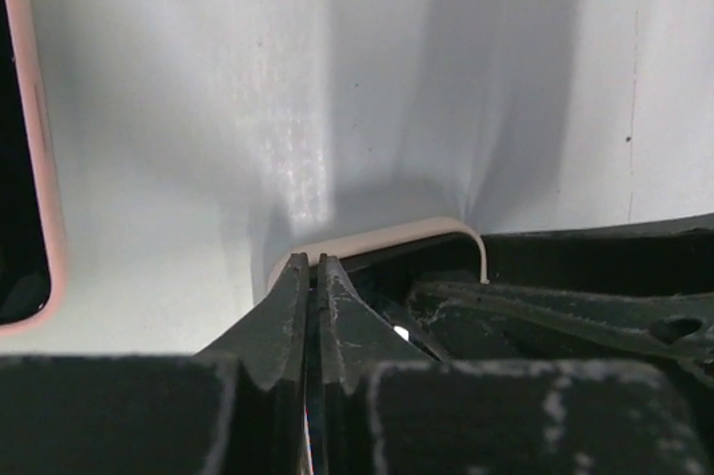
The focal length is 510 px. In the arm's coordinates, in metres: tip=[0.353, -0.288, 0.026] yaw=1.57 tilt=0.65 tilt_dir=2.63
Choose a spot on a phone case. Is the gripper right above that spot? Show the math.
Phone case: pixel (386, 238)
Where the gripper would land: (297, 245)
Error right in the image ≈ 0.029 m
Error up in the image ≈ 0.000 m
Image right, in the arm's axes = (cos(yaw), sin(yaw)) = (cos(1.57), sin(1.57)) = (0.001, 1.000)
Image up, in the arm's axes = (-sin(yaw), cos(yaw)) = (-1.000, 0.001)
Move = error right · image right + error up · image up = 0.029 · (0.001, 1.000) + 0.000 · (-1.000, 0.001) = (0.000, 0.029) m
New position = tip + move = (0.353, -0.288) + (0.000, 0.029) = (0.353, -0.259) m
Length of the move = √(0.000² + 0.029²) = 0.029 m
Lined up (within 0.02 m)? 0.029 ≥ 0.02, so no
